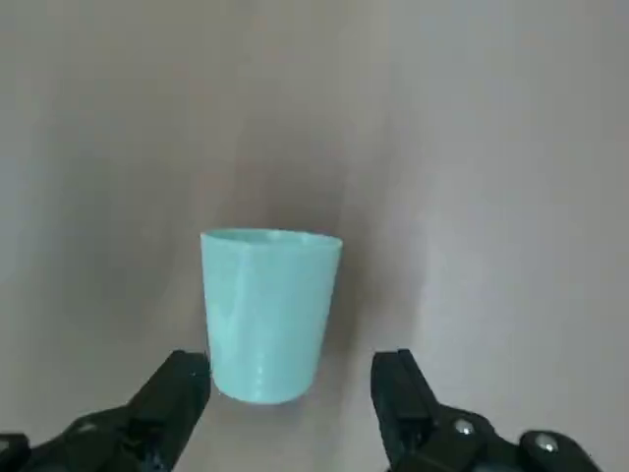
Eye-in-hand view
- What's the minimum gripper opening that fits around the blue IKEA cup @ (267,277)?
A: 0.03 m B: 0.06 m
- B
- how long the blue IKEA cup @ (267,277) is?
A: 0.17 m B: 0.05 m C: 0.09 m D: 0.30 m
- C
